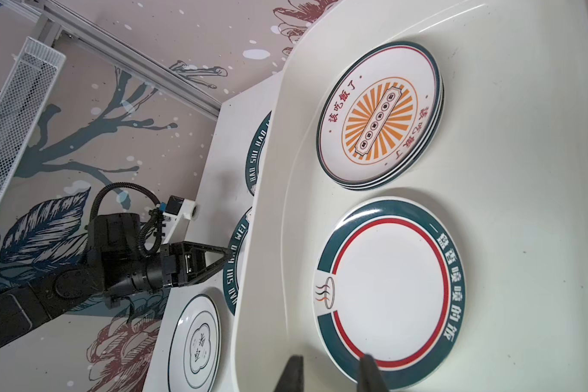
Lateral offset, tool tip to the sunburst plate at (381,115)?
1: 70 mm to the left
2: 70 mm to the right
2: 70 mm to the right

How much further along its pointing direction must the tool tip go to reach the level of the sunburst plate at (381,115)?
1: 309 mm
2: 586 mm
1: 309 mm

